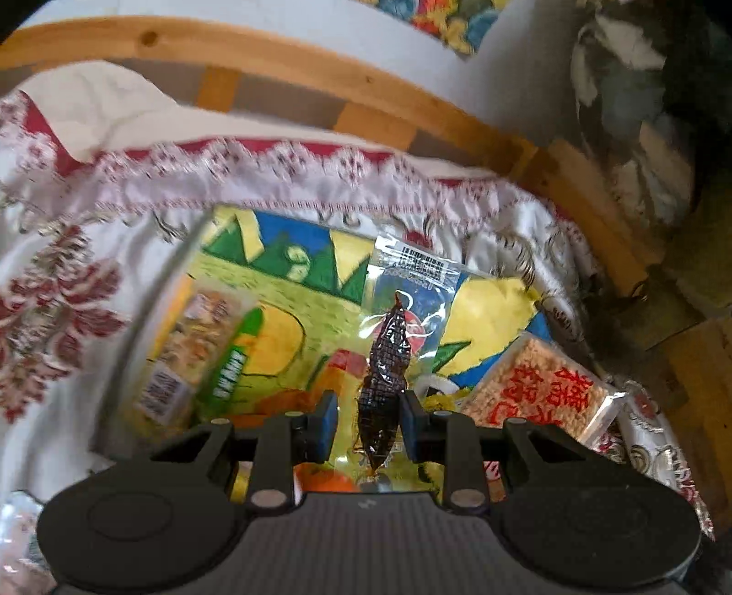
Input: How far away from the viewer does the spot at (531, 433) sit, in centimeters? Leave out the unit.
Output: 9
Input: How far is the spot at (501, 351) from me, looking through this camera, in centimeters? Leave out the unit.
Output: 34
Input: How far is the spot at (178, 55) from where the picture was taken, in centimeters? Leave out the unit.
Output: 26
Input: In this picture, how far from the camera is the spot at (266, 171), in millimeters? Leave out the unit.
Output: 323
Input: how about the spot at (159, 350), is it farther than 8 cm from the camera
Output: yes
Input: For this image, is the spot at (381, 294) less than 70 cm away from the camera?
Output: yes
